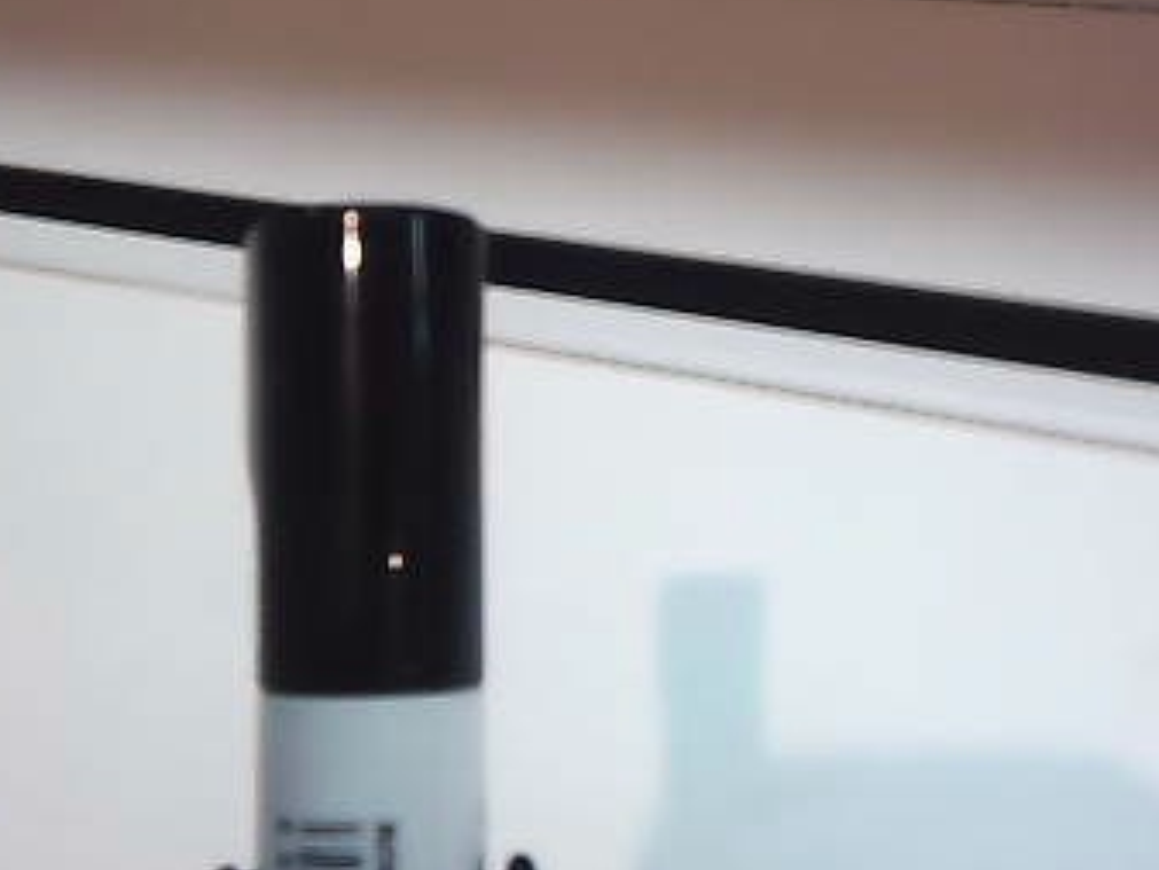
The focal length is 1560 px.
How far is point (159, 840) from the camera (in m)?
0.270
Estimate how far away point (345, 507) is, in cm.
10.0
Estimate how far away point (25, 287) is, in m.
0.356
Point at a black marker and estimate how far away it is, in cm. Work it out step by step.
Position in the image: (362, 541)
Opposite edges: (263, 680), (483, 680)
Size in pixels = 483 - 263 = 220 px
True size ≈ 1.4 cm
Depth = focal length · true size / size in pixels = 1560 · 1.4 / 220 = 9.9 cm
